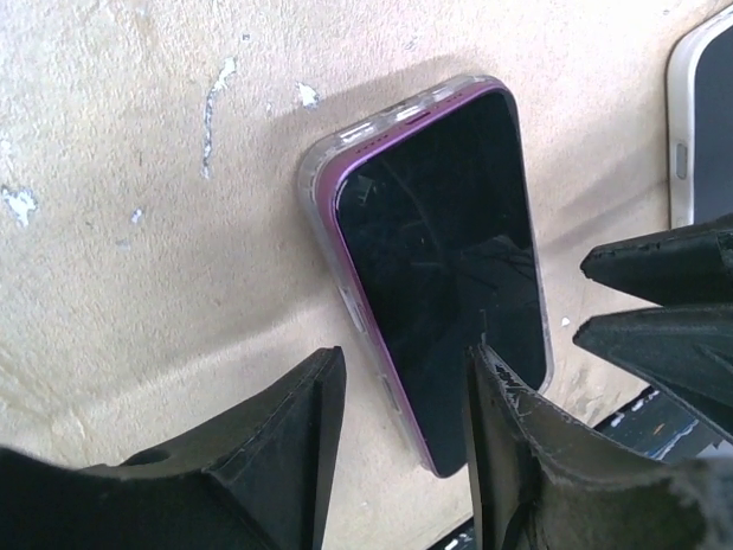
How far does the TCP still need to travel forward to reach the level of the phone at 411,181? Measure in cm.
approximately 3.7 cm
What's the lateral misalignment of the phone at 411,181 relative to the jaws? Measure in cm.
right: 0.2 cm
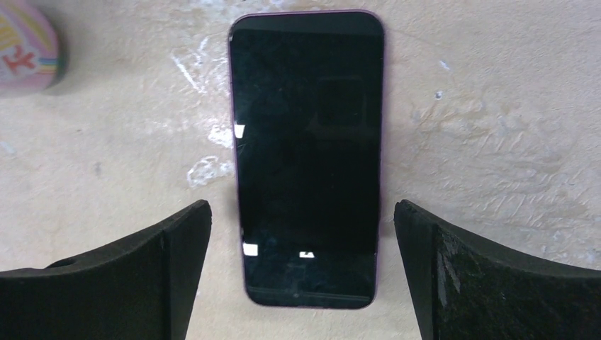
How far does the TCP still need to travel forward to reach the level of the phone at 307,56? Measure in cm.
approximately 4.5 cm
